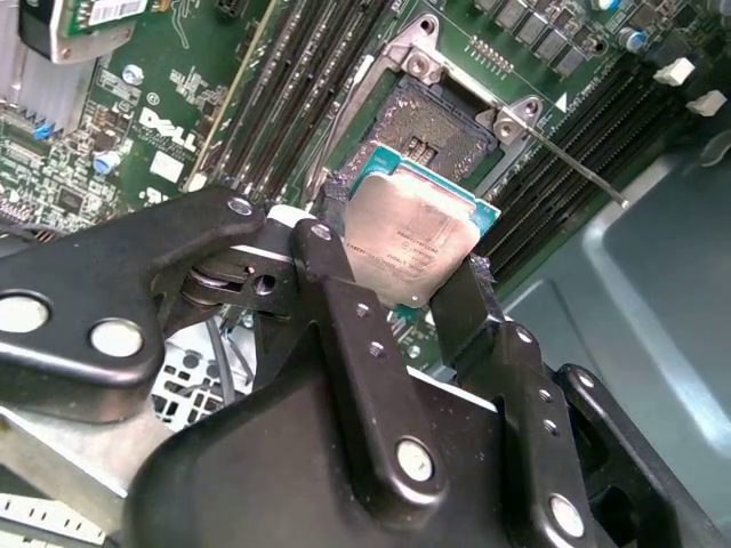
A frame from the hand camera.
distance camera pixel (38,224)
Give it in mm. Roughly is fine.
236

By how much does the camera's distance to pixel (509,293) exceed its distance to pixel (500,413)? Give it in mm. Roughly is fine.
158

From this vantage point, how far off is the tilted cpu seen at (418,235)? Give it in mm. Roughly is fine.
141

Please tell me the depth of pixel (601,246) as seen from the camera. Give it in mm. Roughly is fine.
214

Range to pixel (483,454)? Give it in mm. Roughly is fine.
79

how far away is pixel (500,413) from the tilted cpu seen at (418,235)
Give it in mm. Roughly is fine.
65

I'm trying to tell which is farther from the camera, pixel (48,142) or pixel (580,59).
pixel (48,142)

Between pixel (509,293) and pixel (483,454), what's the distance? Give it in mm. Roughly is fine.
182

